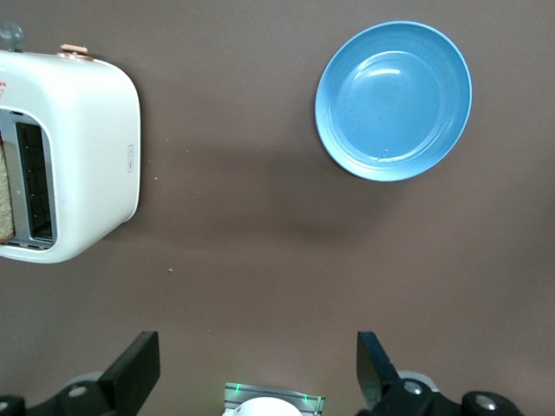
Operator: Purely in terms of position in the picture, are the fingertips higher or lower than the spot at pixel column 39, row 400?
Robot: Higher.
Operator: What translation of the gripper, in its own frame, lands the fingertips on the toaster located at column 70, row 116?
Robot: Left by 19.6 centimeters, then up by 14.1 centimeters, then forward by 17.6 centimeters.
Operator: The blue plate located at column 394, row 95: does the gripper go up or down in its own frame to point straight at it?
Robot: Up.
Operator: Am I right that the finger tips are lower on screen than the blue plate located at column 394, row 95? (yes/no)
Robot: Yes.
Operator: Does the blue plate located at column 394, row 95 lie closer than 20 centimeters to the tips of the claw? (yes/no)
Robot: No.
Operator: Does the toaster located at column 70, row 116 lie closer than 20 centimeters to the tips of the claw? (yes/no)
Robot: No.
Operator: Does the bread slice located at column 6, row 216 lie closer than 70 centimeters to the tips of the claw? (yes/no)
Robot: Yes.
